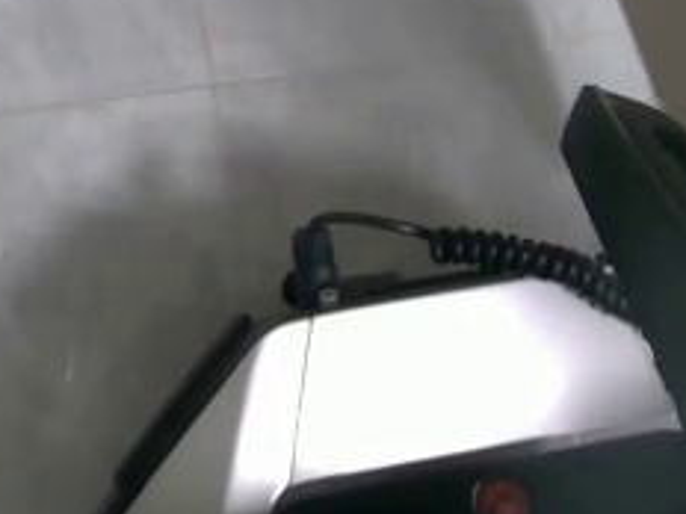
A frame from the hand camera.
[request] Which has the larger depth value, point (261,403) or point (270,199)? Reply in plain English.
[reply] Point (270,199) is the more distant one.
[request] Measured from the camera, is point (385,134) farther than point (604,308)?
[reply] Yes.
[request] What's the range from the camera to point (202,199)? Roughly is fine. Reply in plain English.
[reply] It's 31 inches away.
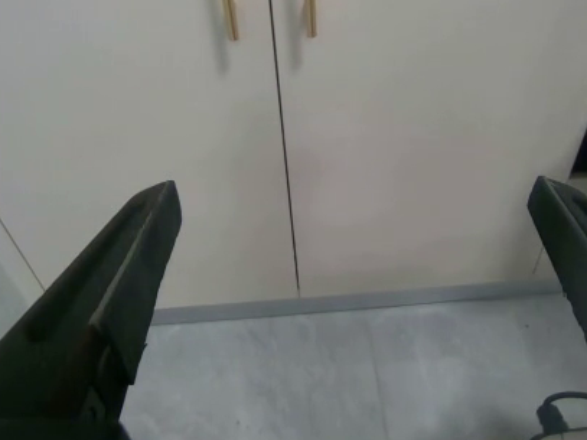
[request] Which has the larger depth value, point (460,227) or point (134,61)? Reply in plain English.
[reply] Point (460,227) is the more distant one.
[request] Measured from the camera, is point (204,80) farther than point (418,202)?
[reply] No.
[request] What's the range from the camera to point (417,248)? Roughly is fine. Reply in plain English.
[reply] It's 29 inches away.
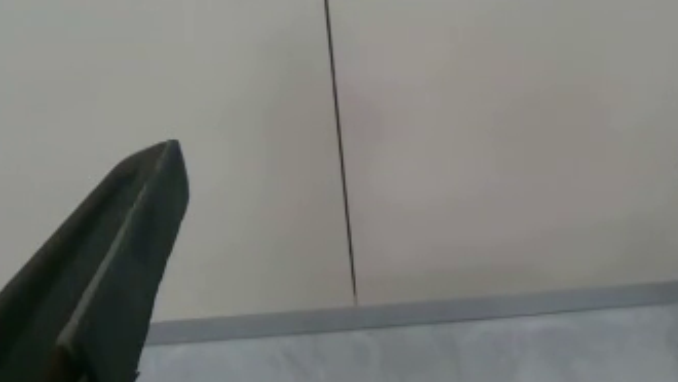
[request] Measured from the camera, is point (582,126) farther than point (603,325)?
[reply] No.
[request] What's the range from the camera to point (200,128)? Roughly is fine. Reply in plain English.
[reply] It's 25 inches away.
